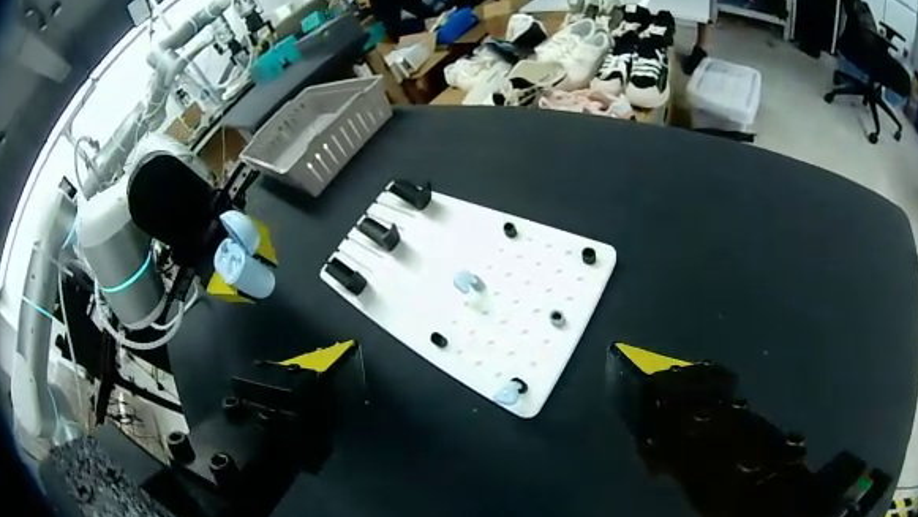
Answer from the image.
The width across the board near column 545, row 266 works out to 15.9 cm.
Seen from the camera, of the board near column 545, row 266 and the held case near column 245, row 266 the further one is the board.
